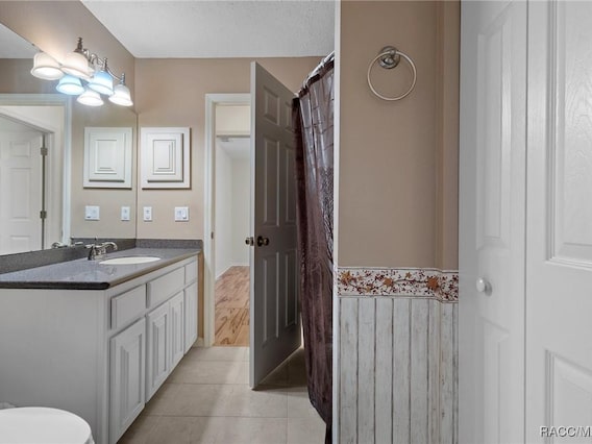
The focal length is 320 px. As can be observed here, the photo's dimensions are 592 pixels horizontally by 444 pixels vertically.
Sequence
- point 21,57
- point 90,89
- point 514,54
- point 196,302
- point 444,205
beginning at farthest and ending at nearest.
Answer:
point 196,302 > point 90,89 > point 21,57 > point 444,205 > point 514,54

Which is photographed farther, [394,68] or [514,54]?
[394,68]

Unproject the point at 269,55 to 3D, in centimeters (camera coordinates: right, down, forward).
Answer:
(-22, -137, 265)

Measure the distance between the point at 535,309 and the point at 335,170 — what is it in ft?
2.39

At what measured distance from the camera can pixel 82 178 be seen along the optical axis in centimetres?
207

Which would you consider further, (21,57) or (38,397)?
(21,57)

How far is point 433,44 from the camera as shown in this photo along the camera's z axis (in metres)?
1.17

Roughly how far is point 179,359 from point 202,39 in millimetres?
2324

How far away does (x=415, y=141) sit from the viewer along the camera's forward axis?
1174mm

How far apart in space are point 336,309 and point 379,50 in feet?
3.13

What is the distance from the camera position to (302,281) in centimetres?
202

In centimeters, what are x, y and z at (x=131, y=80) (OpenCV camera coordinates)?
(-137, -118, 263)

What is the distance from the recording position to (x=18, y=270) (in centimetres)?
151

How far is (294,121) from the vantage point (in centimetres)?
211

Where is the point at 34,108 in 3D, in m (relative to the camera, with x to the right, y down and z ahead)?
(-1.36, -0.59, 1.63)

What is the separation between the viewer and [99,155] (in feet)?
7.39

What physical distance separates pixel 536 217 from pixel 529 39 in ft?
1.45

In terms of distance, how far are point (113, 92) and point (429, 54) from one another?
2.10 metres

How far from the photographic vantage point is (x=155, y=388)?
5.85 ft

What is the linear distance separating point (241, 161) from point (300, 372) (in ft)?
17.6

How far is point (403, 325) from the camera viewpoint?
1.19 meters

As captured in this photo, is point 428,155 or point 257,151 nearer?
point 428,155

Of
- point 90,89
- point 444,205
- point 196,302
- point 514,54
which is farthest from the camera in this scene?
point 196,302
